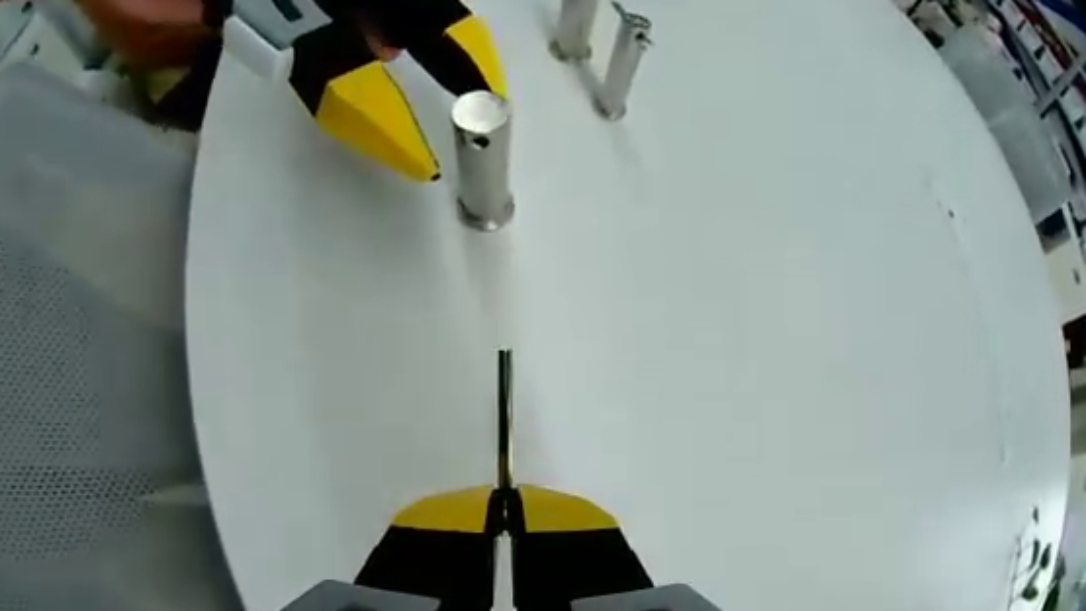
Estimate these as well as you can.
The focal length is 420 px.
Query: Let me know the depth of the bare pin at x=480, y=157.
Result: About 133 millimetres
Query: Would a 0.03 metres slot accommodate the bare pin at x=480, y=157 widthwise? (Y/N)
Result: Y
